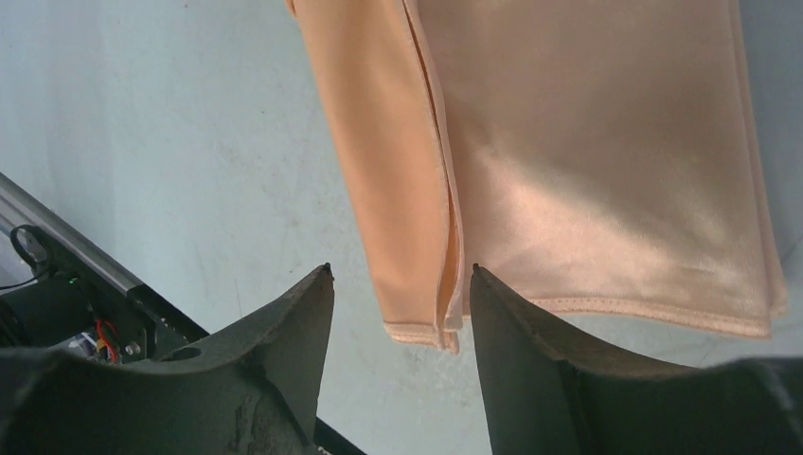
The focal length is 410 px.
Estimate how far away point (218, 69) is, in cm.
24.8
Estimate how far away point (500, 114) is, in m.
0.18
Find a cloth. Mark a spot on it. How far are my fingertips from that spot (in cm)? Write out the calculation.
Where the fingertips would meet: at (400, 274), depth: about 14.9 cm
Cloth: at (542, 118), depth: about 17.2 cm
Forward = object depth - fingertip depth = 17.2 - 14.9 = 2.3 cm
Right of the fingertips: about 5.9 cm
Down from the fingertips: about -6.3 cm
Distance = sqrt(forward^2 + right^2 + down^2) = sqrt(2.3^2 + 5.9^2 + (-6.3)^2) = 8.9 cm
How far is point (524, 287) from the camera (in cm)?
19.9
